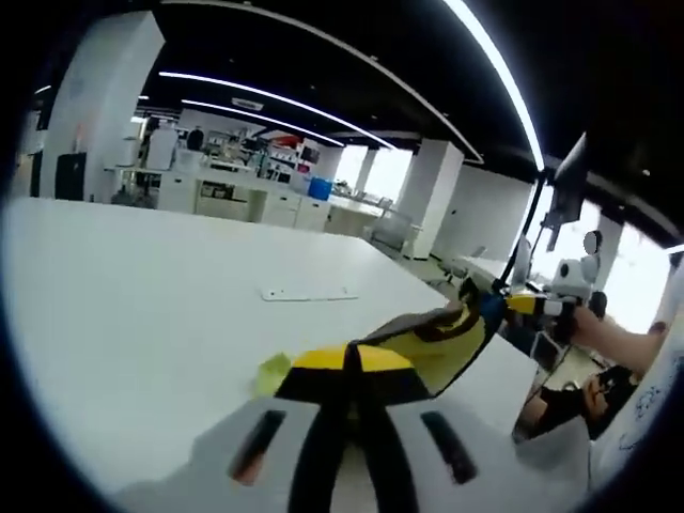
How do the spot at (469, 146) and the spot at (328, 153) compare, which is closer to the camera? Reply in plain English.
Going with the spot at (469, 146).
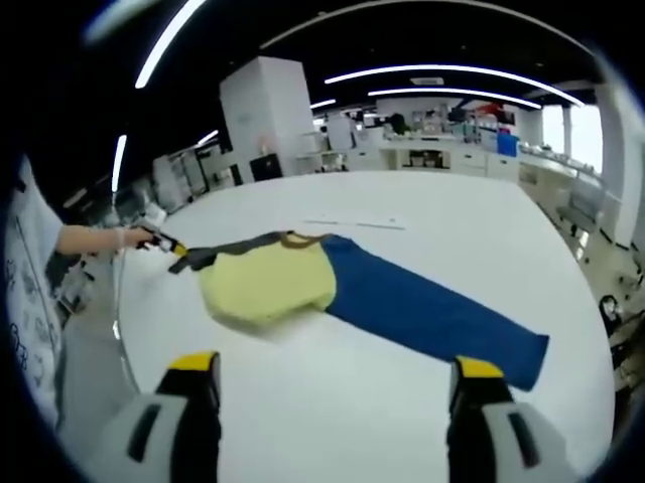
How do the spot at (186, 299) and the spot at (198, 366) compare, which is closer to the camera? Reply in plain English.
Going with the spot at (198, 366).
